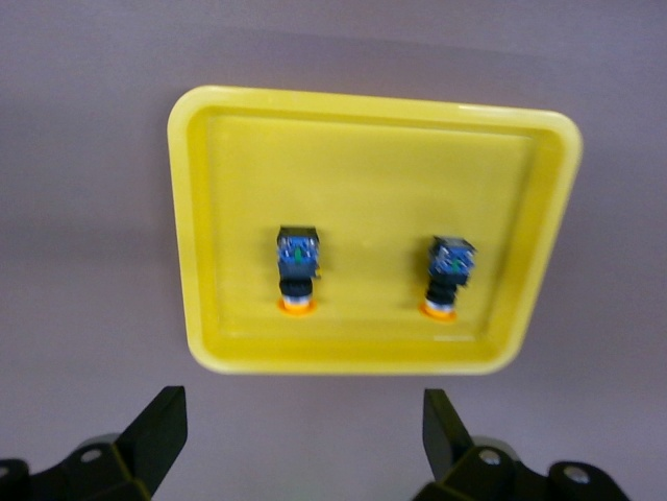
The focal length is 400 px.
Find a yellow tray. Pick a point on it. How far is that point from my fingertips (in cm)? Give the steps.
Where the fingertips would meet: pixel (309, 399), depth ≈ 16.4 cm
Yellow tray: pixel (386, 174), depth ≈ 35.8 cm
Forward = object depth - fingertip depth = 35.8 - 16.4 = 19.4 cm
Right of the fingertips ≈ 5.5 cm
Down from the fingertips ≈ -12.8 cm
Total distance = √(forward² + right² + down²) = √(19.4² + 5.5² + (-12.8)²) = 23.9 cm
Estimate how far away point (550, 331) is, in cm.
44.4
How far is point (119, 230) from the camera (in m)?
0.360
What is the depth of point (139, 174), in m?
0.341
